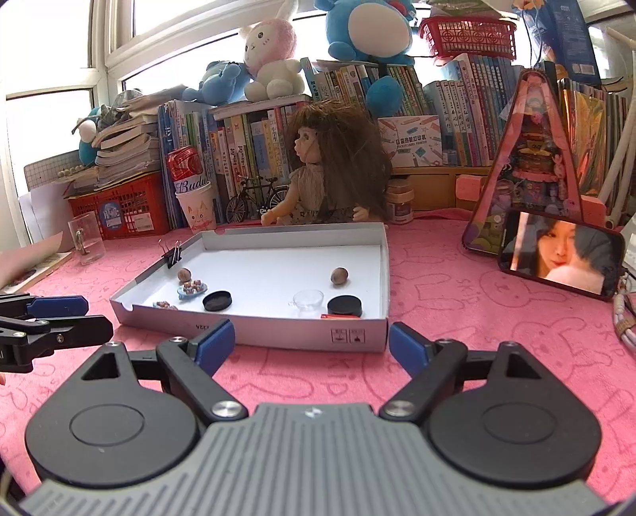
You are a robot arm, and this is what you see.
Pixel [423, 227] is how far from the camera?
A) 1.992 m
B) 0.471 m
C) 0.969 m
B
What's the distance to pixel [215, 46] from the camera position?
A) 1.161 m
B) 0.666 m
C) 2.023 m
B
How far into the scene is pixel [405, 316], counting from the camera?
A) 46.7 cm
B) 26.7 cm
B
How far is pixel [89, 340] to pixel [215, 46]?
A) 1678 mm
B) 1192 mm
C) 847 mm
C
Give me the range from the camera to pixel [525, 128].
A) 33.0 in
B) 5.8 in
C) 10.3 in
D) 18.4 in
C
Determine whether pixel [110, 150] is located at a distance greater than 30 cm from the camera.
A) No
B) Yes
B
